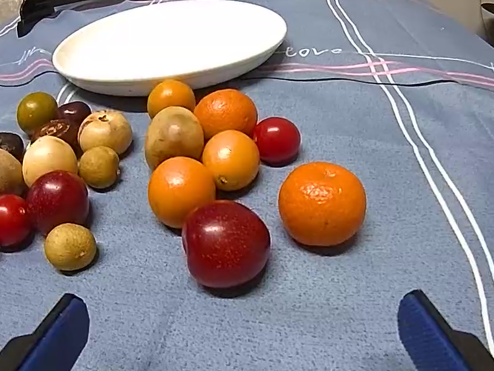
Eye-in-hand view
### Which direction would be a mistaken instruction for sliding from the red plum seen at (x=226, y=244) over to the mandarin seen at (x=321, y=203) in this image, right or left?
left

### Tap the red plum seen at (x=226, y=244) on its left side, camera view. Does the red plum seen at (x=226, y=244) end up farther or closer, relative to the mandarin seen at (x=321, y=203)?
closer

